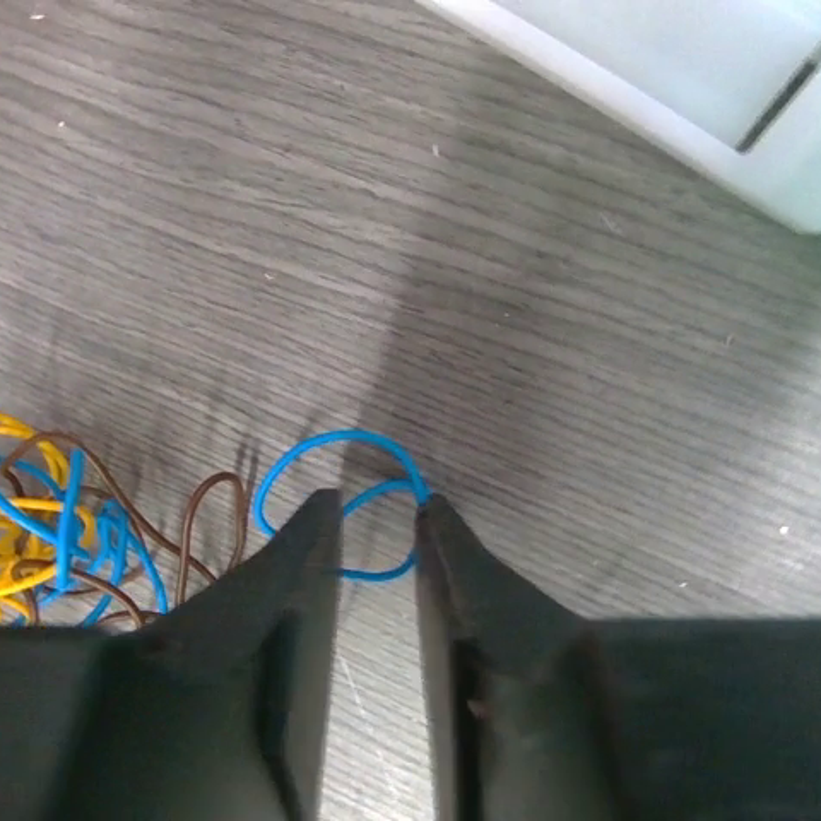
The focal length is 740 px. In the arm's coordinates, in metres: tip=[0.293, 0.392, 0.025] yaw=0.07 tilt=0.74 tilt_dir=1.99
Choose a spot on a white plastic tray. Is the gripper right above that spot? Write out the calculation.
White plastic tray: at (700, 70)
Spot straight below the gripper: (389, 495)
Gap right in the image ≈ 0.054 m
Gap up in the image ≈ 0.071 m
Image right, in the arm's axes = (cos(yaw), sin(yaw)) = (cos(0.07), sin(0.07)) = (0.998, 0.070)
Image up, in the arm's axes = (-sin(yaw), cos(yaw)) = (-0.070, 0.998)
Move = gap right · image right + gap up · image up = 0.054 · (0.998, 0.070) + 0.071 · (-0.070, 0.998) = (0.049, 0.075) m
Goal = tip + move = (0.293, 0.392) + (0.049, 0.075) = (0.342, 0.467) m
Length of the move = √(0.049² + 0.075²) = 0.090 m
Lined up (within 0.02 m)? 0.090 ≥ 0.02, so no
